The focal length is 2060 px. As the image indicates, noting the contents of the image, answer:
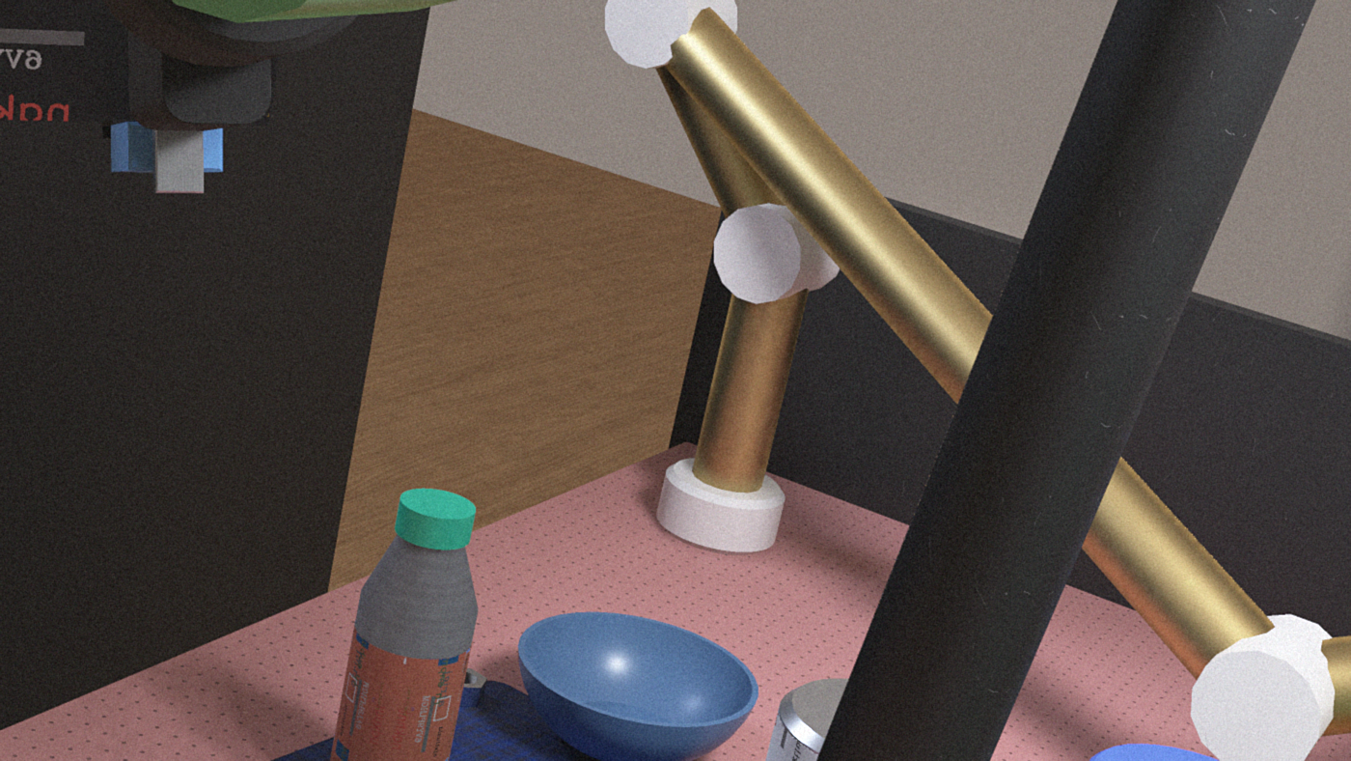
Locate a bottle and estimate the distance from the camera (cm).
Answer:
(411,637), 79.6 cm

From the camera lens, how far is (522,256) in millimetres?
4718

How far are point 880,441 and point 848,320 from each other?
80mm

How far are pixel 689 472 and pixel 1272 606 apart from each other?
0.354 m

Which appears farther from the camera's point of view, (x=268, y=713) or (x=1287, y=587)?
(x=1287, y=587)

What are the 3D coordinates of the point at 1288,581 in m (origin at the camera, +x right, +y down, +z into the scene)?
(0.361, 0.118, 1.209)

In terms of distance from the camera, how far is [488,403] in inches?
144.69

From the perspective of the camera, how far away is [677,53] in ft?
3.788

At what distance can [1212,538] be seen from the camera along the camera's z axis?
1225 mm

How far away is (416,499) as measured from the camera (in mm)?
804

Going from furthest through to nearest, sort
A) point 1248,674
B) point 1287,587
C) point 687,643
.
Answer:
1. point 1287,587
2. point 687,643
3. point 1248,674

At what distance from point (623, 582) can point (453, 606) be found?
13.12 inches

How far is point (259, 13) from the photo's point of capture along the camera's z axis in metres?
0.382

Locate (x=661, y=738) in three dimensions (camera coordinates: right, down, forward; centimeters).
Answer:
(-0.6, 15.5, 89.1)

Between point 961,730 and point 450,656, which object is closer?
point 961,730

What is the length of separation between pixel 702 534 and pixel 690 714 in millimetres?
234

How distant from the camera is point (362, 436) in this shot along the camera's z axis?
3.380 meters

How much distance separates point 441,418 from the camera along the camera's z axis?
354.3 cm
